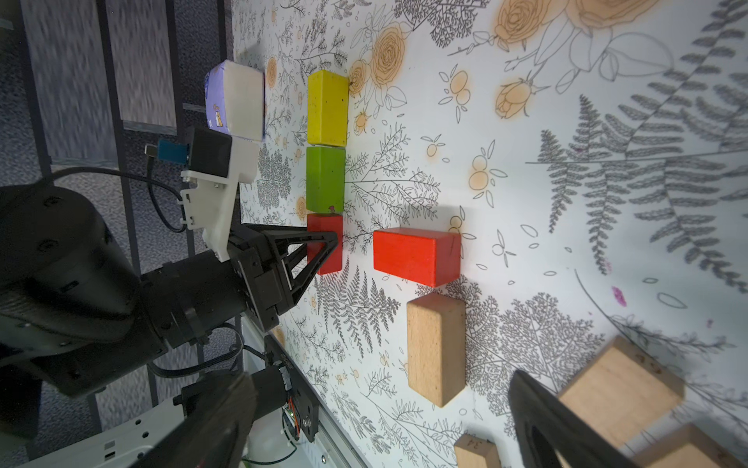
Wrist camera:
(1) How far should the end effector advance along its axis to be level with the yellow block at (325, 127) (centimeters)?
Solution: 20.2 centimeters
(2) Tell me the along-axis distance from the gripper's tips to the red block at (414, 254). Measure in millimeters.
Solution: 86 millimeters
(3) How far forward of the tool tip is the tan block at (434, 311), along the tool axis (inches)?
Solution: 2.6 inches
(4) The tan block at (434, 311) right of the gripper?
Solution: Yes
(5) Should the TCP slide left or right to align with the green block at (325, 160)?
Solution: Left
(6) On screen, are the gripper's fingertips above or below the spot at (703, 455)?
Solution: Above
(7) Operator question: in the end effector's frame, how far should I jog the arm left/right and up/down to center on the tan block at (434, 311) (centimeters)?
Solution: Right: 3.5 centimeters / down: 2.6 centimeters
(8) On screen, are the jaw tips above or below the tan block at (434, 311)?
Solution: Below
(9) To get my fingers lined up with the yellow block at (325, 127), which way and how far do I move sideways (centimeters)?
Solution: Left: 5.2 centimeters
